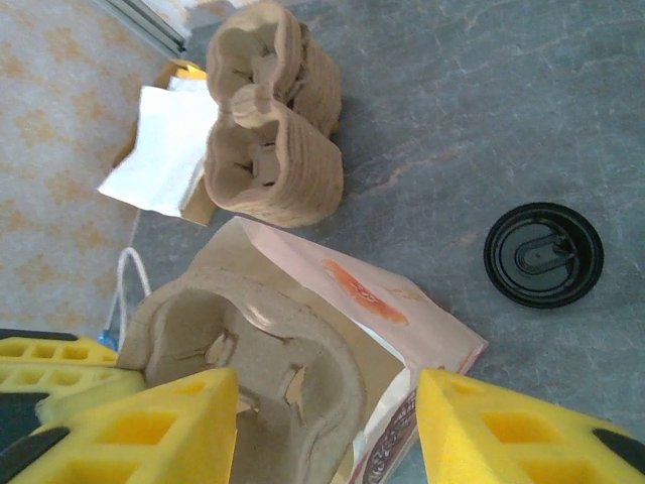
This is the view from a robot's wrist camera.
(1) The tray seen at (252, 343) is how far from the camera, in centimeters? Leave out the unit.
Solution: 18.4
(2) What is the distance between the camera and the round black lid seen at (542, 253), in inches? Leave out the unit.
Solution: 13.5
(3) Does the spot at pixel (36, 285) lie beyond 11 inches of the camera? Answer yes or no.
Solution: Yes
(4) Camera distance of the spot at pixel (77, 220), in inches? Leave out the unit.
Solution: 26.1
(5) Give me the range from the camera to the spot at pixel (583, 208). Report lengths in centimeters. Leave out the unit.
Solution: 36.4
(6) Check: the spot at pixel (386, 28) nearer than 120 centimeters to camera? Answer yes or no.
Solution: Yes
